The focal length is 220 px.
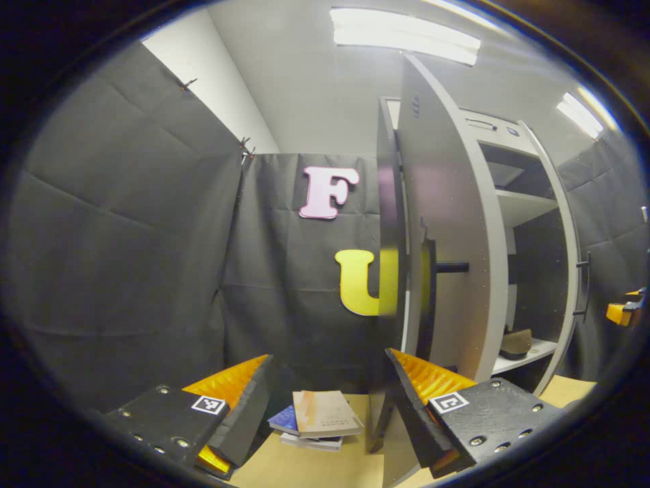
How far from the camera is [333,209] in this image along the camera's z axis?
41.99 inches

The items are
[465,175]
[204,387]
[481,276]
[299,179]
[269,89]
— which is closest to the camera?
[204,387]

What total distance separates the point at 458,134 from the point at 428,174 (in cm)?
11.0

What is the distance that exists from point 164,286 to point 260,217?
1.951 feet

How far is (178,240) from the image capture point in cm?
70.8

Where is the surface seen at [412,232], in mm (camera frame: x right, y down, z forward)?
(158, -25, 368)

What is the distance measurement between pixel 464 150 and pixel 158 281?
2.888 feet

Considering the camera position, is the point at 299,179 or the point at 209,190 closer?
the point at 209,190

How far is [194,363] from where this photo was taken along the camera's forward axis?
640mm

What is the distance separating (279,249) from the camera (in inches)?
39.23

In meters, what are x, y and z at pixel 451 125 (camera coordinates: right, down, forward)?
(0.123, -0.131, 0.155)

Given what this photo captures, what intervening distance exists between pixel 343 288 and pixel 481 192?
0.849m

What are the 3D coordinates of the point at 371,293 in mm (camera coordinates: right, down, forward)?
(208, 252, 928)

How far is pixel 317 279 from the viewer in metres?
0.953

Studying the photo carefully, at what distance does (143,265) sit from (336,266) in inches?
31.29

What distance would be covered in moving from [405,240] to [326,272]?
1.995ft

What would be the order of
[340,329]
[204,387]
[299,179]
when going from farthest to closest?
[299,179] > [340,329] > [204,387]

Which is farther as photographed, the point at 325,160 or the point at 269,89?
the point at 269,89

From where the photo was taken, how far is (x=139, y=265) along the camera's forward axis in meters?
0.530

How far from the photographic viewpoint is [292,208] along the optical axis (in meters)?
1.062

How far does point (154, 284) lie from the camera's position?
22.65 inches

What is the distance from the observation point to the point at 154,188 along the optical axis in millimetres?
597

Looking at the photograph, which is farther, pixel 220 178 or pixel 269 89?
pixel 269 89
